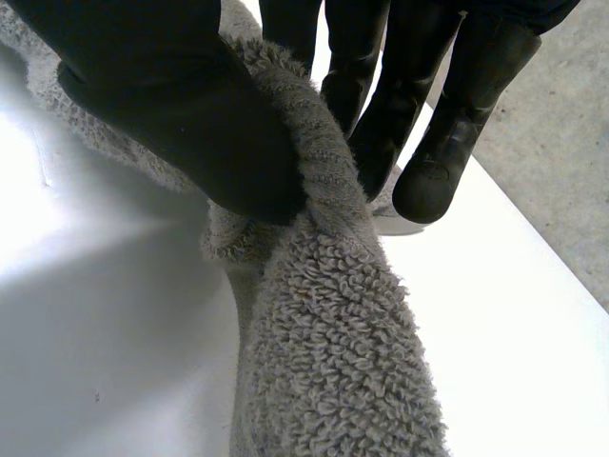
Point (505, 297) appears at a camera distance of 36.3 cm.
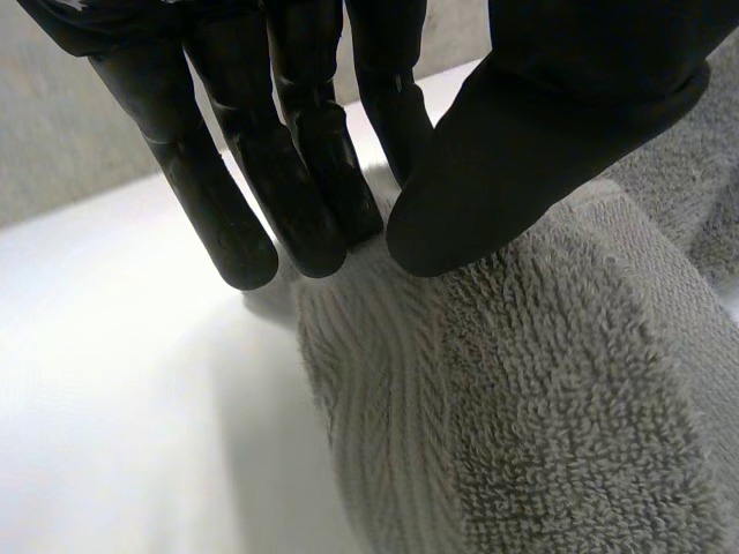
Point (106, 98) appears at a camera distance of 55.2 cm.
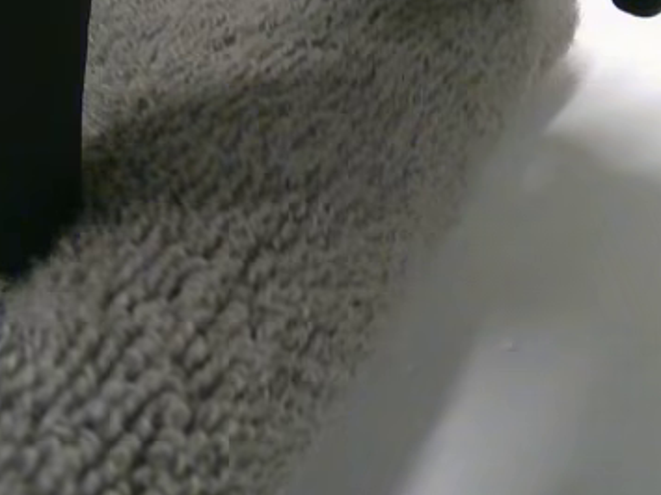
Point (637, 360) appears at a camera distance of 16.7 cm.
